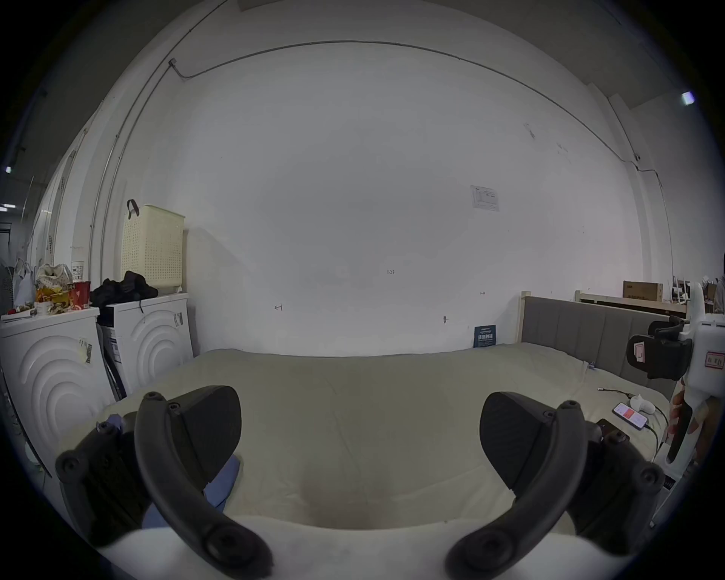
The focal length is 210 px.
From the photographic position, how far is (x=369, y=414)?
1.968ft

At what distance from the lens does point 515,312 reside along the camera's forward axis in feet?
4.108

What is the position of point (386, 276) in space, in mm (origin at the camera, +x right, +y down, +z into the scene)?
(135, -79, 1194)

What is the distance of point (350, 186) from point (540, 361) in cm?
141.9

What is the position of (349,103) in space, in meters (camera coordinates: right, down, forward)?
(-0.093, -1.302, 1.110)

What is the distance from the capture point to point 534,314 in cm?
106.9

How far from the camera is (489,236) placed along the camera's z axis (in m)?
1.214

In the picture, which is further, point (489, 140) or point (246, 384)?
point (489, 140)

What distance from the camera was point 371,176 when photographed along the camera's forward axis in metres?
1.155

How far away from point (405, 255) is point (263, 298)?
2.841 ft

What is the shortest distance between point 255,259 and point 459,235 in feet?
4.057

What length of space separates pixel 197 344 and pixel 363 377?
117.4 centimetres

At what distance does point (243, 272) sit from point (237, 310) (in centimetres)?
24.0

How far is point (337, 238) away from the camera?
1.169 metres

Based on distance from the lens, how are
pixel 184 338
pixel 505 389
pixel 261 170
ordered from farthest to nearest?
pixel 261 170
pixel 184 338
pixel 505 389

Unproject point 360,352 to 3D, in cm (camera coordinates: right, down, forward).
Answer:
(-1.6, 35.9, 120.7)

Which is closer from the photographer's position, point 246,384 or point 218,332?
point 246,384

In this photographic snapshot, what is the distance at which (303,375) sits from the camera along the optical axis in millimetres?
884

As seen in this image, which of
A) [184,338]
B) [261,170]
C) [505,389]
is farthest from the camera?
[261,170]

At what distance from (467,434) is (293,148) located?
5.357 feet

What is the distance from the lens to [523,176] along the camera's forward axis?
1.196 meters

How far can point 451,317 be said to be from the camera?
1.228 metres
